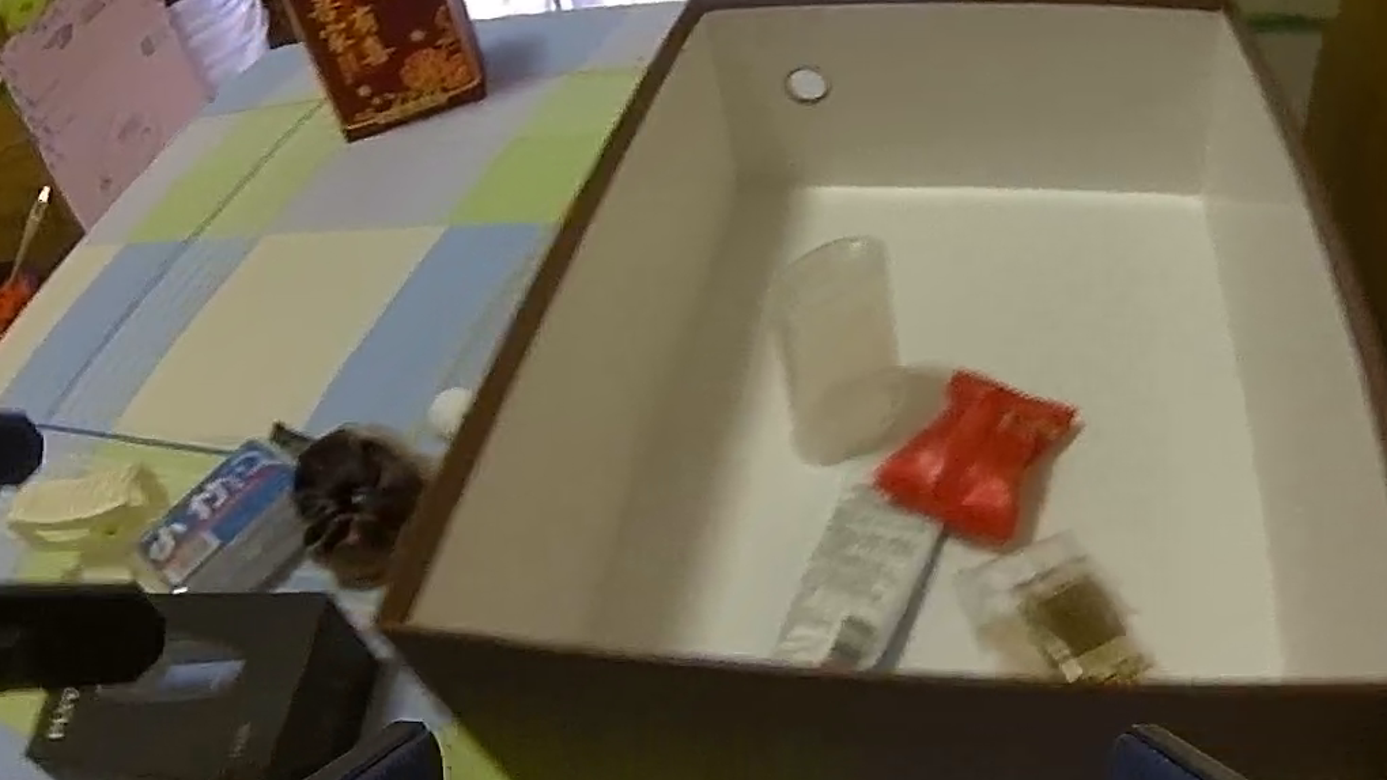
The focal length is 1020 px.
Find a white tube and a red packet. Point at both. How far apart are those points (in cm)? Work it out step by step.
White tube: at (861, 570), depth ≈ 34.0 cm
Red packet: at (979, 447), depth ≈ 35.9 cm
Gap across the image ≈ 6.1 cm
Depth gap = 35.9 − 34.0 = 1.9 cm
Distance = √(gap across the image² + depth gap²) = √(6.1² + 1.9²) = 6.4 cm
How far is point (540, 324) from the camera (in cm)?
30.2
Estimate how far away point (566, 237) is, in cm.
32.6
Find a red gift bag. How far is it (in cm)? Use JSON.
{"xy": [378, 12], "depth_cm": 56.3}
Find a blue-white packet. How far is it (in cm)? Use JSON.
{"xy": [215, 522], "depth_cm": 38.7}
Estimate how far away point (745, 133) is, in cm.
48.7
